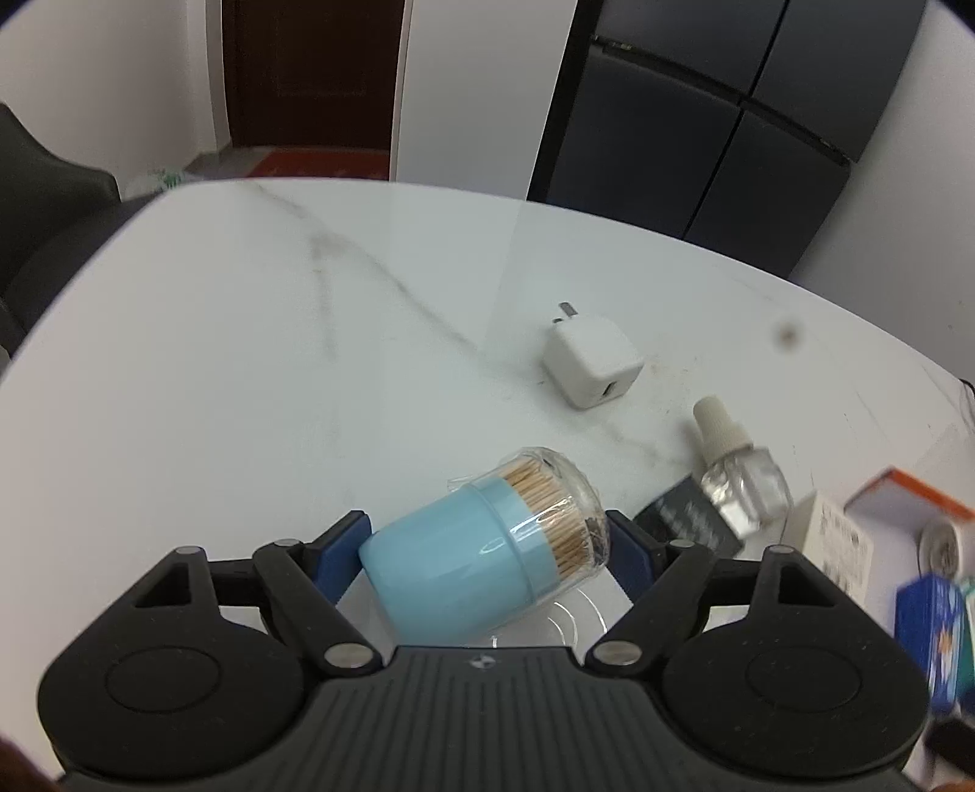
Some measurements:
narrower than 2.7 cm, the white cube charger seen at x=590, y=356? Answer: No
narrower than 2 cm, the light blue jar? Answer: No
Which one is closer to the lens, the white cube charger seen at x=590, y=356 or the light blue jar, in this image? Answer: The light blue jar
